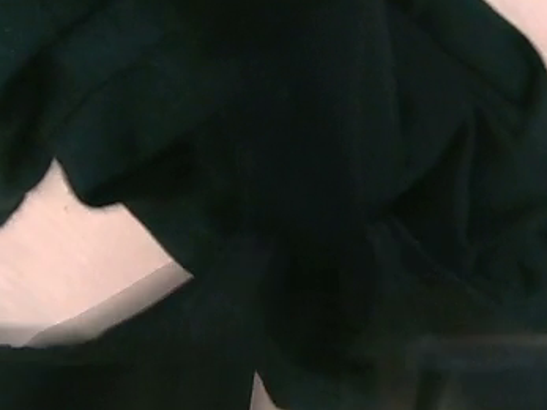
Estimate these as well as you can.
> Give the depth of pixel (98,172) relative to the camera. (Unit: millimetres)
144
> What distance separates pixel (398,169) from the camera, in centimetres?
14.8
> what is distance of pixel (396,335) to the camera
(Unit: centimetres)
7.5
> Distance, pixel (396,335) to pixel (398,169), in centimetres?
7.9
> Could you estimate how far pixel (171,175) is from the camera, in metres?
0.149
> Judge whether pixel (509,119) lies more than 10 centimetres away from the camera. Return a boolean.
true
